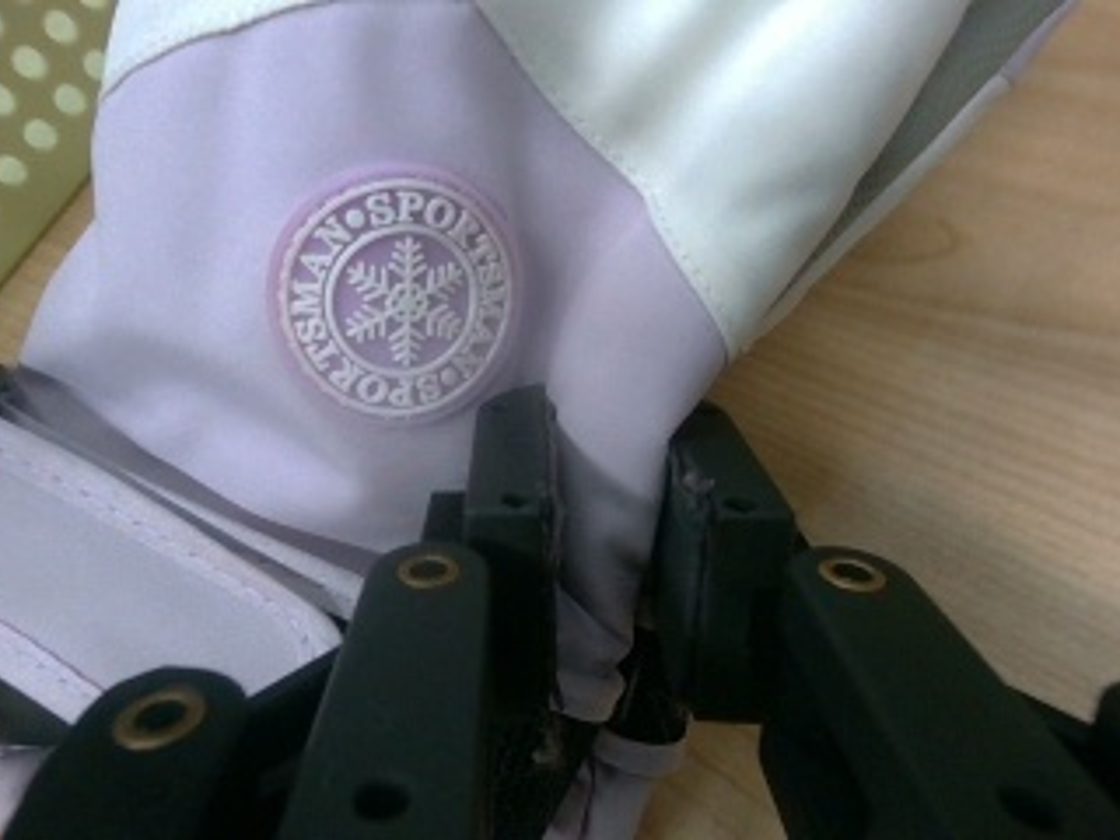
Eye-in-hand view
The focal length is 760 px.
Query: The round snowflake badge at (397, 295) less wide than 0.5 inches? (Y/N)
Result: N
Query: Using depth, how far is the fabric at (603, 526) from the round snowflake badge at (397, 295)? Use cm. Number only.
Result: 3.7
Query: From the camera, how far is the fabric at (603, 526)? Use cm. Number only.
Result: 9.3
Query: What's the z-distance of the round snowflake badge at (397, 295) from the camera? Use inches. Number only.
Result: 3.4
